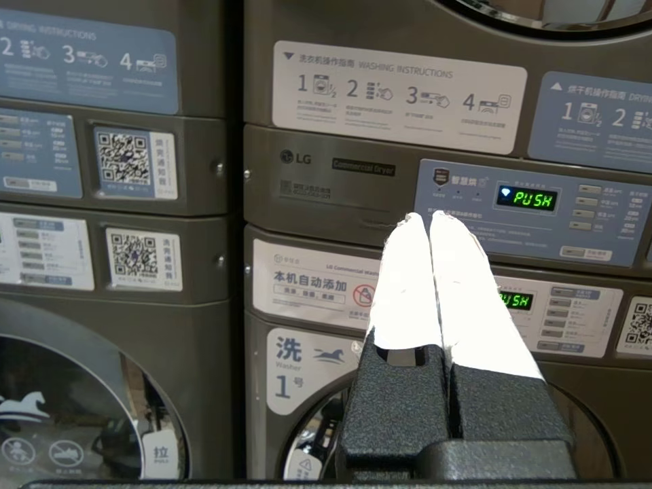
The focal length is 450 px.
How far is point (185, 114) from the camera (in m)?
0.551
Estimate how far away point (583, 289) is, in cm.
56.8
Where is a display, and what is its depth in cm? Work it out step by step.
Position in the image: (539, 199)
Endpoints: (498, 194), (556, 201)
Size in pixels = √((556 - 498)² + (201 - 194)²) = 58 px
Physical size ≈ 7.0 cm
Depth = focal length · physical size / size in pixels = 450 · 7.0 / 58 = 54.3 cm
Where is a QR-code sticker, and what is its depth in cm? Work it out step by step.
Position in the image: (143, 252)
Endpoints: (108, 256), (180, 262)
Size in pixels = √((180 - 108)² + (262 - 256)²) = 72 px
Physical size ≈ 9.7 cm
Depth = focal length · physical size / size in pixels = 450 · 9.7 / 72 = 60.6 cm
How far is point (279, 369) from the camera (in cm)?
64.7
